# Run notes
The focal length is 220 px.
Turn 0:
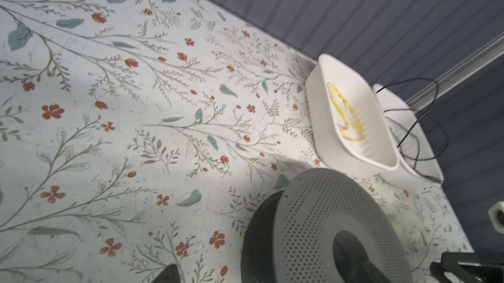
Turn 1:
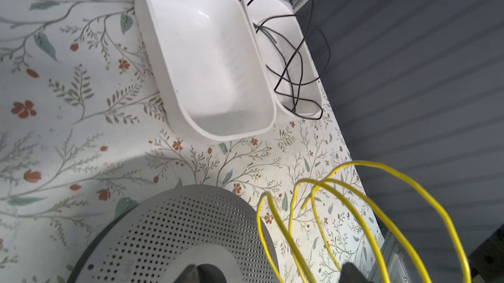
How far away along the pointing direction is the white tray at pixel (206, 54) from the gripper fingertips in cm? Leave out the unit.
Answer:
34.1
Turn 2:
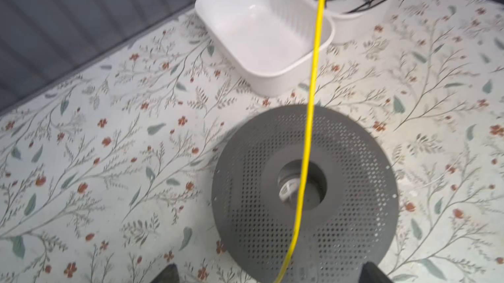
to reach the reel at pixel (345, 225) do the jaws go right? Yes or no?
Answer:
Yes.
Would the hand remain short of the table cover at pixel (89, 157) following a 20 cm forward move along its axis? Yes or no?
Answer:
Yes.
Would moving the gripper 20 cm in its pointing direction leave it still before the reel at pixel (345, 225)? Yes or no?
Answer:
No.
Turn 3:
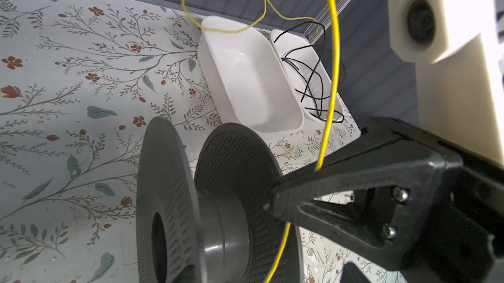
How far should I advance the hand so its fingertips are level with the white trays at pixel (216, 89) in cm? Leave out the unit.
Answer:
31.9
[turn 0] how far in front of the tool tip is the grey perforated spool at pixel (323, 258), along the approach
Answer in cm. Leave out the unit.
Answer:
8.3
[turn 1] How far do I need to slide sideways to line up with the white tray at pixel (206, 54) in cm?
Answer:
left 10.1
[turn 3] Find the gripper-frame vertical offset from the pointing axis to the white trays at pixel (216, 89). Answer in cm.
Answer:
up 0.5
